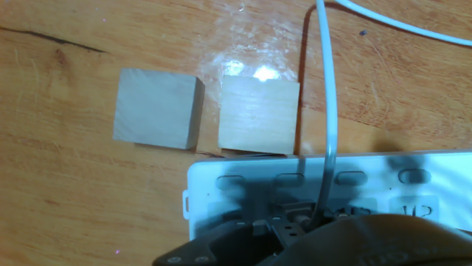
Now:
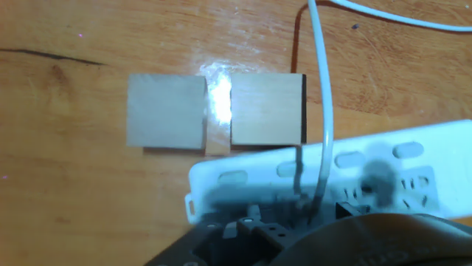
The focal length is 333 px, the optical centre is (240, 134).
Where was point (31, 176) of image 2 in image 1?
[28, 156]
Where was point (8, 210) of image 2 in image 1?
[5, 185]
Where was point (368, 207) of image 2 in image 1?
hidden
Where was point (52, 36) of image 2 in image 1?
[57, 20]
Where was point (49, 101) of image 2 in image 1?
[50, 84]
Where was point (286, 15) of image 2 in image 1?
[292, 15]
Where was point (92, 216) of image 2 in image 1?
[83, 200]
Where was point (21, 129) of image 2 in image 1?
[21, 109]
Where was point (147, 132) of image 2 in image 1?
[134, 127]
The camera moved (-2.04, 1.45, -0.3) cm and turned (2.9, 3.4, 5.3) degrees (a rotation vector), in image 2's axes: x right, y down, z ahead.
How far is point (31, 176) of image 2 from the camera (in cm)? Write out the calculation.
Same point in image 1: (28, 156)
Lens distortion: small
Corrected for the turn = (28, 156) rotated by (-2.9, -3.4, -5.3) degrees = (2, 196)
Disparity in x = 2 - 31 = -29 px
Pixels from centre = 2 - 240 = -238 px
Depth = (focal length · move right - pixels from centre · move ahead) / disparity = (333 · (-2.04) - (-238) · (-0.3)) / (-29) = (-679.32 - 71.4) / (-29) = -750.72 / (-29) = 25.9 cm
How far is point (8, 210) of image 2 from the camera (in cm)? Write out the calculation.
Same point in image 1: (5, 185)
Lens distortion: small
Corrected for the turn = (5, 185) rotated by (-2.9, -3.4, -5.3) degrees = (-22, 229)
Disparity in x = -22 - 8 = -30 px
Pixels from centre = -22 - 240 = -262 px
Depth = (focal length · move right - pixels from centre · move ahead) / disparity = (333 · (-2.04) - (-262) · (-0.3)) / (-30) = (-679.32 - 78.6) / (-30) = -757.92 / (-30) = 25.3 cm
